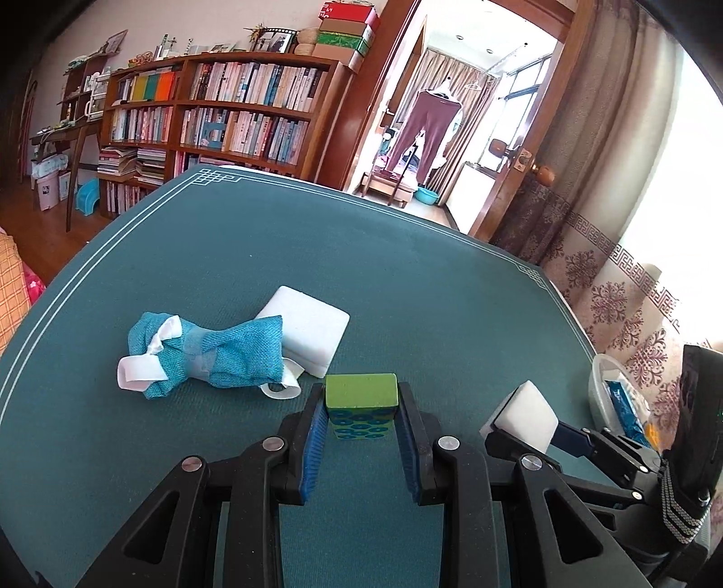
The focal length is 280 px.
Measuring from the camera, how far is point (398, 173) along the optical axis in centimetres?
278.2

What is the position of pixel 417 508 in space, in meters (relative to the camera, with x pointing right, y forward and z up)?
(0.034, 0.143, -0.119)

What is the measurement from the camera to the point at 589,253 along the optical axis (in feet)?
2.107

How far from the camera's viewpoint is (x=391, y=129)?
2.426 meters

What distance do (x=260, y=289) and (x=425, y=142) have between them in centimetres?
258.1

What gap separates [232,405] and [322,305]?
96 millimetres

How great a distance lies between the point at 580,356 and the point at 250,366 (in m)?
0.477

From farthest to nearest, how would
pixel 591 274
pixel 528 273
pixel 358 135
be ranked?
pixel 358 135 → pixel 591 274 → pixel 528 273

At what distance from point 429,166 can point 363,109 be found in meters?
1.478

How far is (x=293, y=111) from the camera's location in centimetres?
90.5

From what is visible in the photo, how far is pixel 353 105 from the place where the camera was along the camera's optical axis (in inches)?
39.86

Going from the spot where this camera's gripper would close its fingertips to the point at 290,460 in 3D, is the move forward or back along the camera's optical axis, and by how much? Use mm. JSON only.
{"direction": "back", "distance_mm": 57}

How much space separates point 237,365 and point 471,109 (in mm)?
4860

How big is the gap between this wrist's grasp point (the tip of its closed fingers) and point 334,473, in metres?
0.062

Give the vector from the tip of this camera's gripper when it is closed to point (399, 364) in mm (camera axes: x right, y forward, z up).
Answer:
(30, 97, -4)

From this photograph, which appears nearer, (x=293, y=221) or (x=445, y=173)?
(x=293, y=221)

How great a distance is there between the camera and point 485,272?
42.7 cm

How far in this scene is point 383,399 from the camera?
0.107 metres

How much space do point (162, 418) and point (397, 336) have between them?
0.656 feet

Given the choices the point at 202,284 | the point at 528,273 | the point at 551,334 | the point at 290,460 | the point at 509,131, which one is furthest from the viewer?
the point at 509,131

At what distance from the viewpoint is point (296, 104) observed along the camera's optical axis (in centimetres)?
91.2

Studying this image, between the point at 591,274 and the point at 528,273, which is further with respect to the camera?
the point at 591,274

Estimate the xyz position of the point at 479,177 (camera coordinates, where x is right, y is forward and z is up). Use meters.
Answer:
(1.522, 3.122, 1.849)

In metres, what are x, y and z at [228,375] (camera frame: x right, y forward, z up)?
(-0.077, 0.144, -0.033)

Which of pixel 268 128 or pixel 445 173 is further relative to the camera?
pixel 445 173

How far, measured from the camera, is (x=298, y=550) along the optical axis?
4.16 inches

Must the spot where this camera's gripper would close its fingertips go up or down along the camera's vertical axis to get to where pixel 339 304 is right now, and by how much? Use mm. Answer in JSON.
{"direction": "up", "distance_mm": 47}
